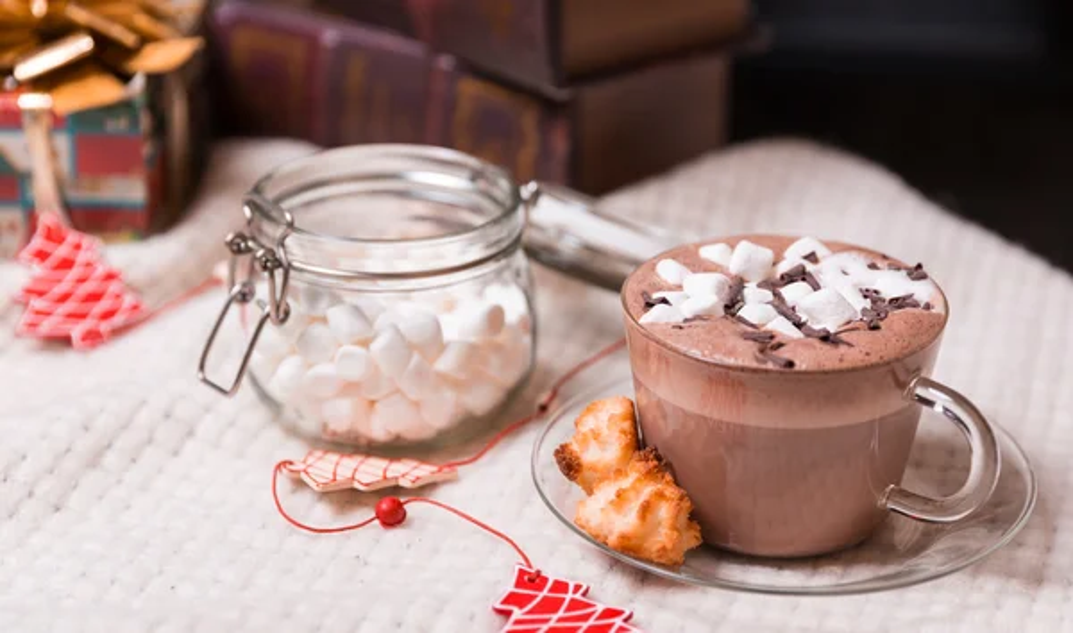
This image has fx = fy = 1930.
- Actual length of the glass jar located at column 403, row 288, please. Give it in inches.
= 6.0
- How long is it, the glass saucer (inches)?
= 5.5
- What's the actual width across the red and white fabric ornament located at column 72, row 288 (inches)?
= 1.9
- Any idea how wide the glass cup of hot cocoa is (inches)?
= 4.6
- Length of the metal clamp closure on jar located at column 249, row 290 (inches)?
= 2.5
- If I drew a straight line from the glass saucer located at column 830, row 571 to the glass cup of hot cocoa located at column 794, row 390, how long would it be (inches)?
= 2.4
